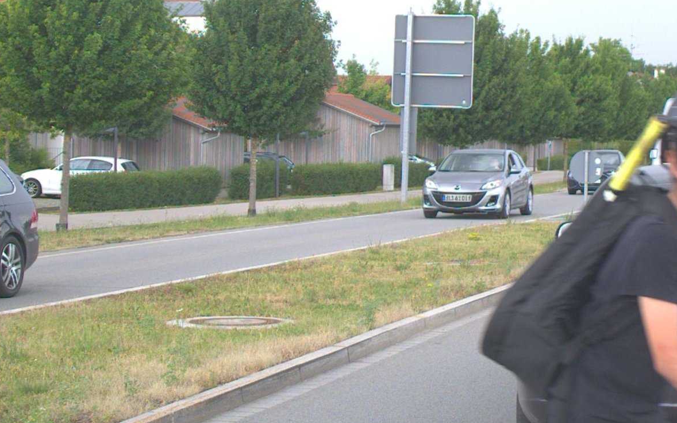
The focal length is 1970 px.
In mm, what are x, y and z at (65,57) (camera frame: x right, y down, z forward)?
(-5254, -2942, 37759)

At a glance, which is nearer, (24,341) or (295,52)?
(24,341)

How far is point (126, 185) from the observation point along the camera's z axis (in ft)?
180

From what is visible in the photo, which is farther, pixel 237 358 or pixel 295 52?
pixel 295 52

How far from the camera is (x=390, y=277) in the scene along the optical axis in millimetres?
20464

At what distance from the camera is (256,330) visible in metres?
15.4

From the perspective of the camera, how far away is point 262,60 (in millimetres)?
49233

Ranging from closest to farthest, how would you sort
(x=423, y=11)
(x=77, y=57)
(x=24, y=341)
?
(x=24, y=341) → (x=77, y=57) → (x=423, y=11)

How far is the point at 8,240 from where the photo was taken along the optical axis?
1841 centimetres

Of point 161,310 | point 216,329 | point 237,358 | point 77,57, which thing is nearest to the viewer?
point 237,358

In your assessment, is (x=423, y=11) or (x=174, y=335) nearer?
(x=174, y=335)

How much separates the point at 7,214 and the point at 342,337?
552cm

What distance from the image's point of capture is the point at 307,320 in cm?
1624

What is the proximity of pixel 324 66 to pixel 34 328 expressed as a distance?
117 ft

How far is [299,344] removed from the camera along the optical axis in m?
13.5

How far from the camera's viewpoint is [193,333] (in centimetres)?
1501

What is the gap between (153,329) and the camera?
1546 cm

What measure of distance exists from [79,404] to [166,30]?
28635mm

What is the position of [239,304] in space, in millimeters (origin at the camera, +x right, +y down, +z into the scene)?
(-873, 823, 17482)

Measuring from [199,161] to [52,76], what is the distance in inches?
1173

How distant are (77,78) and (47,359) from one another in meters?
25.6

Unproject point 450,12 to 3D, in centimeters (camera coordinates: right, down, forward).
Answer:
(417, -731, 7296)

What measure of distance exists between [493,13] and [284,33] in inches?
951
